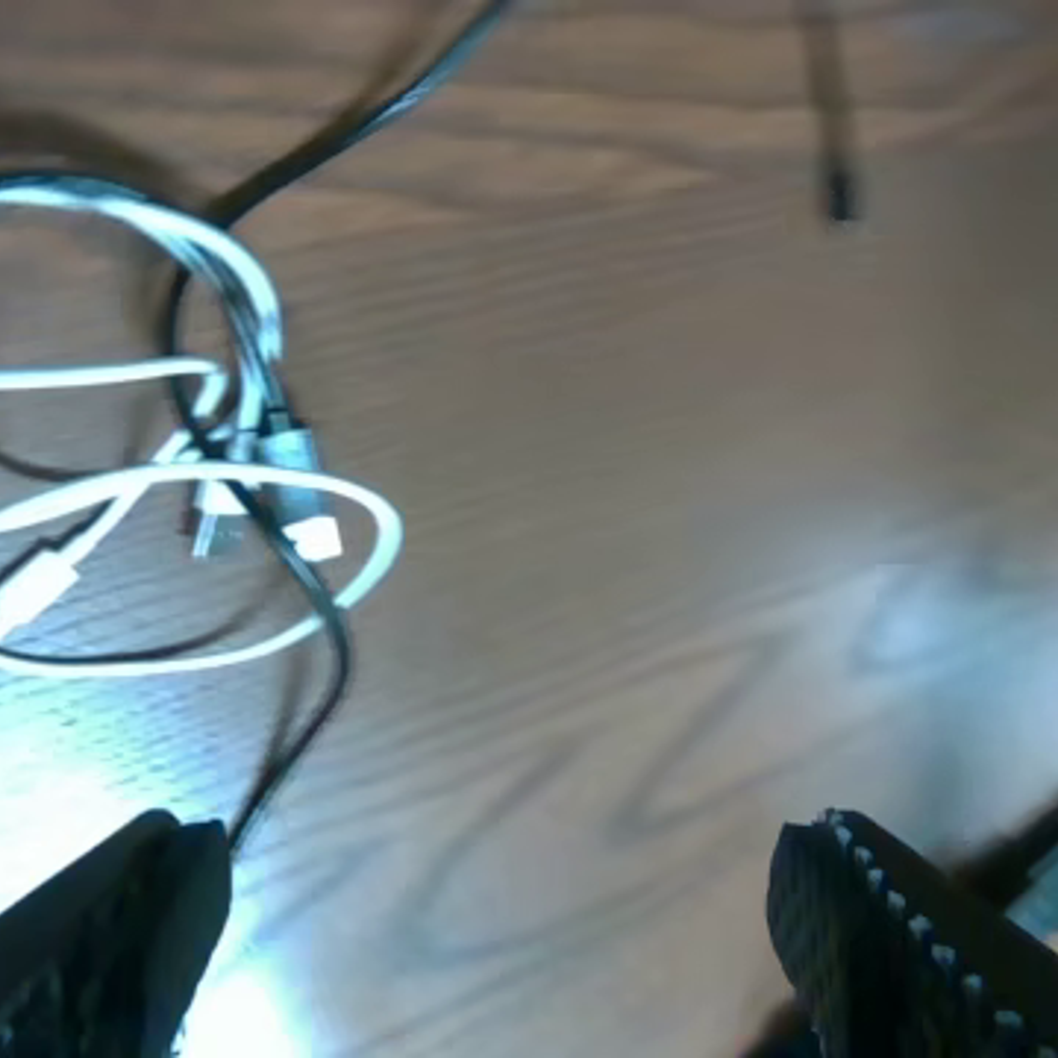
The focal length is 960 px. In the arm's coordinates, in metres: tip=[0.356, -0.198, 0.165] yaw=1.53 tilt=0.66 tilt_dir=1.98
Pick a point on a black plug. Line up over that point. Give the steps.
Black plug: at (289, 454)
Going straight down, the gripper lands at: (98, 552)
Gap right in the image ≈ 0.047 m
Gap up in the image ≈ 0.023 m
Image right, in the arm's axes = (cos(yaw), sin(yaw)) = (cos(1.53), sin(1.53)) = (0.041, 0.999)
Image up, in the arm's axes = (-sin(yaw), cos(yaw)) = (-0.999, 0.041)
Move = gap right · image right + gap up · image up = 0.047 · (0.041, 0.999) + 0.023 · (-0.999, 0.041) = (-0.021, 0.048) m
New position = tip + move = (0.356, -0.198) + (-0.021, 0.048) = (0.335, -0.150) m
Distance to move = √((-0.021)² + 0.048²) = 0.052 m
Already lined up (within 0.02 m)? 0.052 ≥ 0.02, so no
